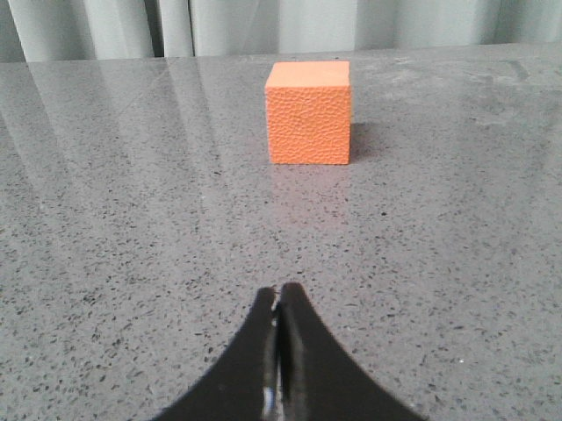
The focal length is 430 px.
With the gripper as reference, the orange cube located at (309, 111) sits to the right.
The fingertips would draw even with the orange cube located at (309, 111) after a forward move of 21 cm.
